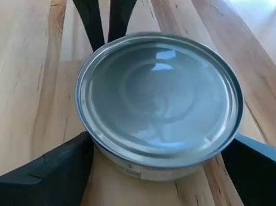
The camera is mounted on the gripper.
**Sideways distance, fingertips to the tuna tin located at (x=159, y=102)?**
Left: 0.2 centimetres.

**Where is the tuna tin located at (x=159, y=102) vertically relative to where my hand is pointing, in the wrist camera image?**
Up: 2.6 centimetres.

